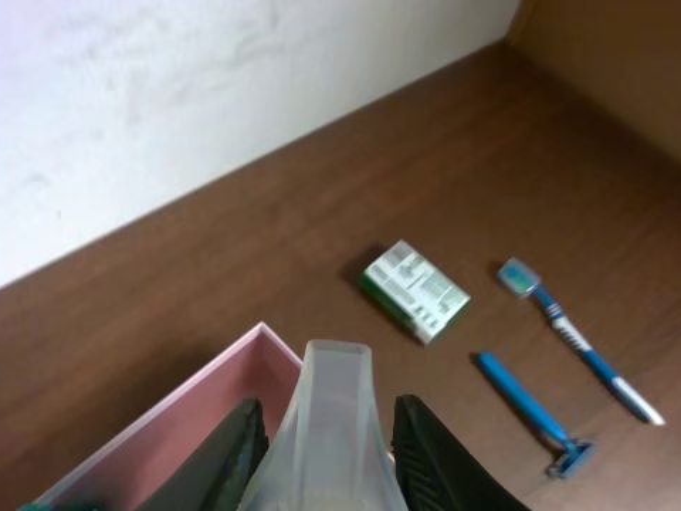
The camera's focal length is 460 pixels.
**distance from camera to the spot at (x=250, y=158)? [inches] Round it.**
I'd estimate 20 inches.

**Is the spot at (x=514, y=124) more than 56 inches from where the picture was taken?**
No.

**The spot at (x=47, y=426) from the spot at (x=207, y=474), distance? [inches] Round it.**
Close to 15 inches.

